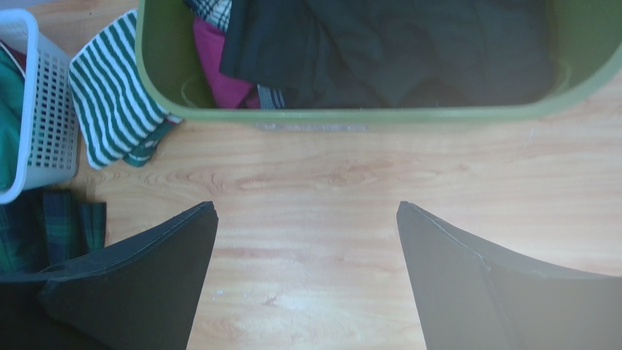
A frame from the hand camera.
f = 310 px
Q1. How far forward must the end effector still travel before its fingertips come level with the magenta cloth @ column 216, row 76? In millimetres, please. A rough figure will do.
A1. About 202 millimetres.

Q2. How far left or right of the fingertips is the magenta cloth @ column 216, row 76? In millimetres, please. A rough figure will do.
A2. Left 94 millimetres.

